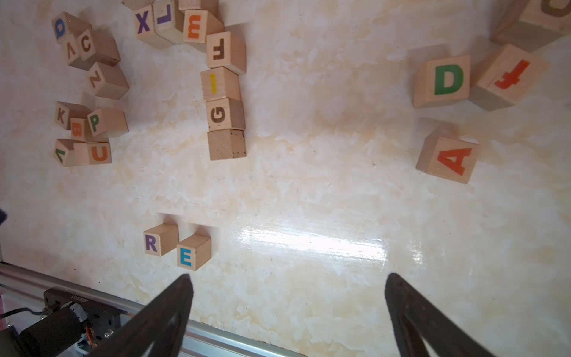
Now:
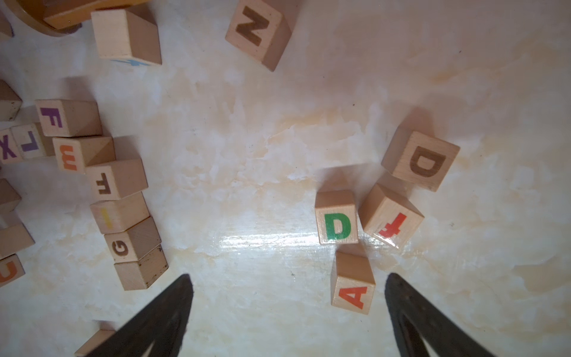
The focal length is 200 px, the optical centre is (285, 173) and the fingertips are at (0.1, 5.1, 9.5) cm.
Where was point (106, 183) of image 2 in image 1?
[222, 48]
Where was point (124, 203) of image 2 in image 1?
[228, 75]
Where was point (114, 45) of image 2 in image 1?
out of view
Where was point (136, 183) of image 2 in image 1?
[241, 62]
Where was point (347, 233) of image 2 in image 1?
[458, 86]
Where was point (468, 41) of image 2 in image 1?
out of view
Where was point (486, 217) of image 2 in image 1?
out of view
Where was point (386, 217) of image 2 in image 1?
[505, 65]
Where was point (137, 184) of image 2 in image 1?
[241, 63]
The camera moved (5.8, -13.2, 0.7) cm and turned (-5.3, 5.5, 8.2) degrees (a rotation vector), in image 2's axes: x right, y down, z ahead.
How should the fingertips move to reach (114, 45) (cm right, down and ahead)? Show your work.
In image 1: out of view, so can't triangulate
Depth by eye ≈ 14.8 cm
Right of the camera ≈ -12.7 cm
Down from the camera ≈ -8.8 cm
Offset = (right, down, depth) - fingertips = (-12.7, -8.8, 14.8) - (0.1, 5.1, 9.5) = (-12.8, -13.9, 5.3) cm
Would closing now pinch that exact spot? no
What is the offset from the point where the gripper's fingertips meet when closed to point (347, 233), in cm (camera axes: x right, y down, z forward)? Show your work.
In image 1: (458, 86)
Lens distortion: small
Without the rotation = (458, 86) rotated by (5.3, -5.5, -8.2) degrees = (420, 48)
Shift in y = 48 - 233 = -185 px
Pixels from centre = 48 - 173 = -125 px
Depth = (focal length · move down - pixels from centre · move ahead) / shift = (200 · (-13.2) - (-125) · 0.7) / (-185) = (-2640 - (-87.5)) / (-185) = -2552.5 / (-185) = 13.8 cm
Right of the camera ≈ 4.3 cm
Down from the camera ≈ 3.8 cm
Offset = (right, down, depth) - fingertips = (4.3, 3.8, 13.8) - (0.1, 5.1, 9.5) = (4.2, -1.3, 4.3) cm
Would closing now pinch that exact spot? no
